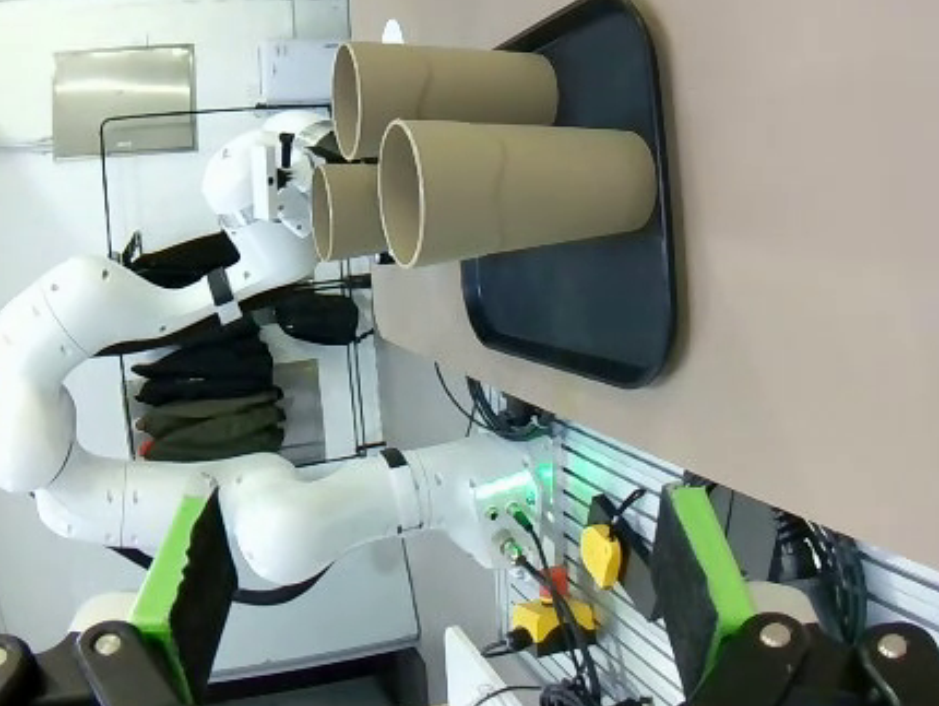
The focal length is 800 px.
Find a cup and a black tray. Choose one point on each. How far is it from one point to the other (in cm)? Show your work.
Cup: pixel (385, 81), depth ≈ 54.2 cm
Black tray: pixel (588, 307), depth ≈ 57.6 cm
Offset across the image ≈ 21.6 cm
Depth offset = 57.6 − 54.2 = 3.4 cm
Straight-line distance = √(offset across the image² + depth offset²) = √(21.6² + 3.4²) = 21.9 cm
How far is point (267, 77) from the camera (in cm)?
414.5
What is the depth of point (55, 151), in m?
3.795
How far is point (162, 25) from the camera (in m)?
3.943
